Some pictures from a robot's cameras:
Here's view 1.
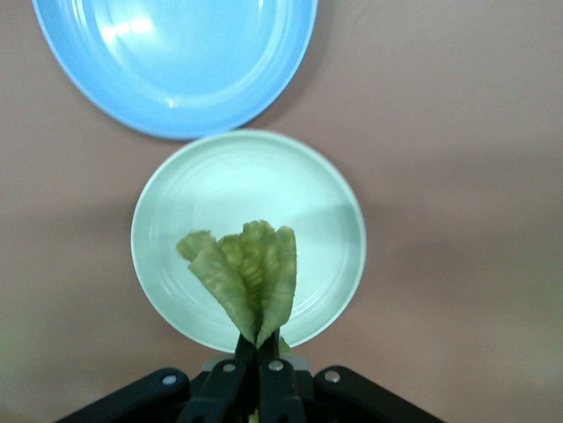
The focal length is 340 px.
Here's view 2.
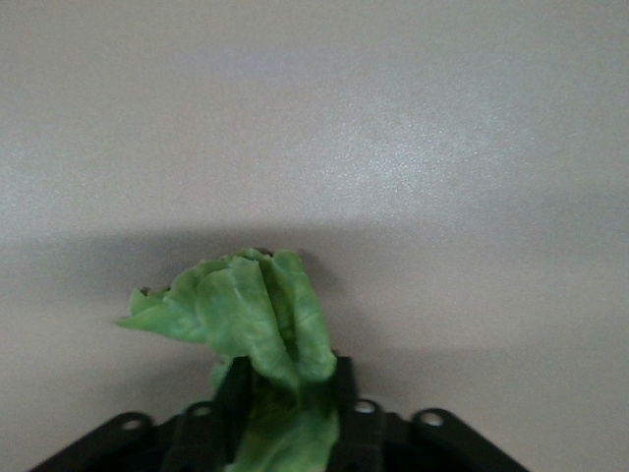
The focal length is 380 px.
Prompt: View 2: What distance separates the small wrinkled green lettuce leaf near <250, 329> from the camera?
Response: I'd say 5.9 inches.

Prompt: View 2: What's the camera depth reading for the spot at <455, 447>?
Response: Estimated at 3.8 inches.

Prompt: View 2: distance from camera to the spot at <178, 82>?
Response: 6.7 inches, roughly.

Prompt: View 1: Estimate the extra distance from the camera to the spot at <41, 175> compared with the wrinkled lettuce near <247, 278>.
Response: By about 6.2 inches.

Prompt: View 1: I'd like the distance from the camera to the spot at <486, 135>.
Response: Roughly 11.4 inches.

